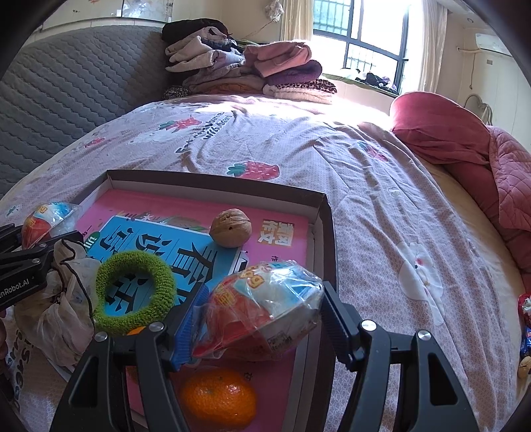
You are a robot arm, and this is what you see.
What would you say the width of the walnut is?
3.4 cm

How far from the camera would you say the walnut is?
16.0 cm

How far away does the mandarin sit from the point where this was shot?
6.7 cm

